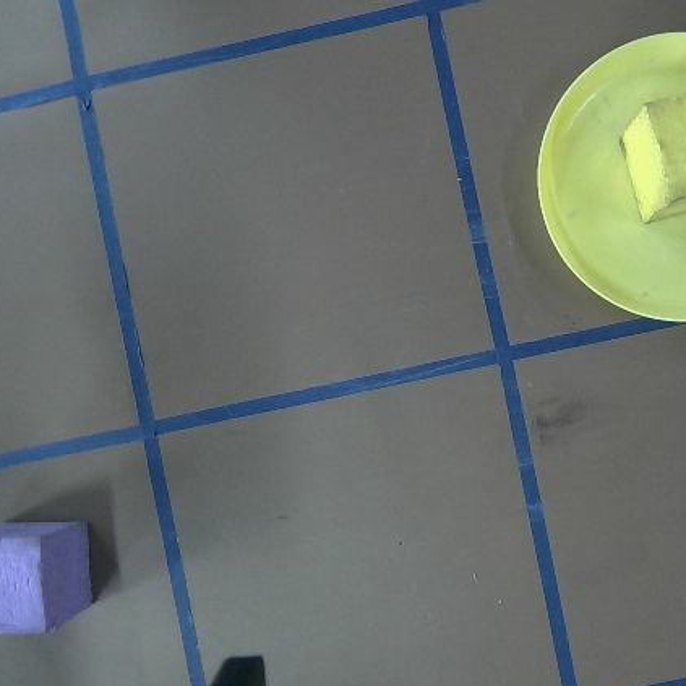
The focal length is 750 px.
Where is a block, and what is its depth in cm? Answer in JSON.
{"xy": [20, 576], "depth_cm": 45.7}
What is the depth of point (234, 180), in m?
0.504
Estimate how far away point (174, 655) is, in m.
0.508
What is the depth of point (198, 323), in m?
0.506
